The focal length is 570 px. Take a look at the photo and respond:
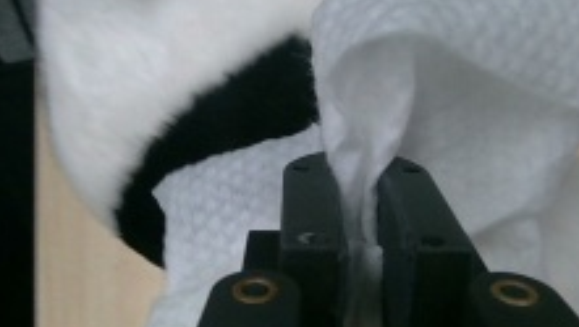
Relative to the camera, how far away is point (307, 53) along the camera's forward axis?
12.0 cm

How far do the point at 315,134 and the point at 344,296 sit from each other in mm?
51

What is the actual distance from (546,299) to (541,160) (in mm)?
61

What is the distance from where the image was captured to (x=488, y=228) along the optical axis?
0.389ft

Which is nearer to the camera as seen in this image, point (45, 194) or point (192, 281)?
point (192, 281)

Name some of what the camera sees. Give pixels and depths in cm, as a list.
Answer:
- white textured wipe [485, 51]: 9.6 cm

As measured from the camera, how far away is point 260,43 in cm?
12.9

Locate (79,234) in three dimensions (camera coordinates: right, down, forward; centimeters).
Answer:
(-8.8, 3.0, 23.9)

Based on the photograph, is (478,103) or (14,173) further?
(14,173)

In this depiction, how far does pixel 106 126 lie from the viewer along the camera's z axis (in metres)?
0.14

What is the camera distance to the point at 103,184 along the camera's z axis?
14.9 centimetres

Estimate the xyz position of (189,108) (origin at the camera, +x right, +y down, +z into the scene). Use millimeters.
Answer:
(-23, -13, 134)

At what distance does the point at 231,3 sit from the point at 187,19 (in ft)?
0.04

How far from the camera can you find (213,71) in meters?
0.13

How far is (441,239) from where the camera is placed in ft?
0.25

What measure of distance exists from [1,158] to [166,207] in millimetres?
275

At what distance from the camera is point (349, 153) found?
0.10 metres

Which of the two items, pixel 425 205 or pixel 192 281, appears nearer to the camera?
pixel 425 205
